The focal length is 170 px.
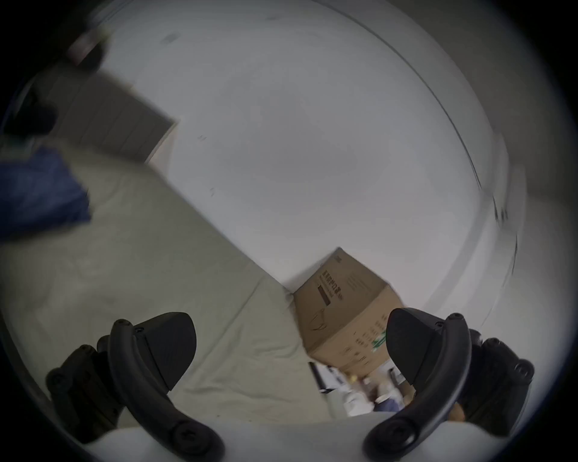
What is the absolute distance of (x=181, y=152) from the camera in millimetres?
966

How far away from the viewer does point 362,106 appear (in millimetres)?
1051

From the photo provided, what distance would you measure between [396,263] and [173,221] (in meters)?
1.662

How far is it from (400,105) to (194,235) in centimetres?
192.9

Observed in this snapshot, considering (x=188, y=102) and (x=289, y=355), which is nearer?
(x=289, y=355)

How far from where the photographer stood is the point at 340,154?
3.624 feet

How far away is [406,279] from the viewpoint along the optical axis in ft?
4.550

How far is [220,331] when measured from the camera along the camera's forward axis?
423 millimetres

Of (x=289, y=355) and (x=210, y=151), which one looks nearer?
(x=289, y=355)

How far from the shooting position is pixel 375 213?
1.215m

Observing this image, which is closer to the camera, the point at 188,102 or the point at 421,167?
the point at 188,102

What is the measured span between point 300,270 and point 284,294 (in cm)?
21.8

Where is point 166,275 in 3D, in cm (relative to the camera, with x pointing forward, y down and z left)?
(41.9, 13.1, 36.4)

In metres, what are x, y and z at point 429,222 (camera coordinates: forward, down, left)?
(1.301, -0.086, -1.364)

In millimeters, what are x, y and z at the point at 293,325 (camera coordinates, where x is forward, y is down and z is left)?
(826, 500, -25)

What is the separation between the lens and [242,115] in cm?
97.6

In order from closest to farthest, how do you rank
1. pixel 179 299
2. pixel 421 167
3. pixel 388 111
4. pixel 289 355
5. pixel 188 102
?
pixel 179 299 < pixel 289 355 < pixel 188 102 < pixel 388 111 < pixel 421 167

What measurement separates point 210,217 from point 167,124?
2.426 feet

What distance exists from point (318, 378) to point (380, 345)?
39.3cm

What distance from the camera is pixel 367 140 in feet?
3.627

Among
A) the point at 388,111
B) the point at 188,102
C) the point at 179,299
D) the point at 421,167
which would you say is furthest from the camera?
the point at 421,167

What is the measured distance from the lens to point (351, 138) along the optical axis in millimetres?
1091

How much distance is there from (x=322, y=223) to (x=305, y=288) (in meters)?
0.479
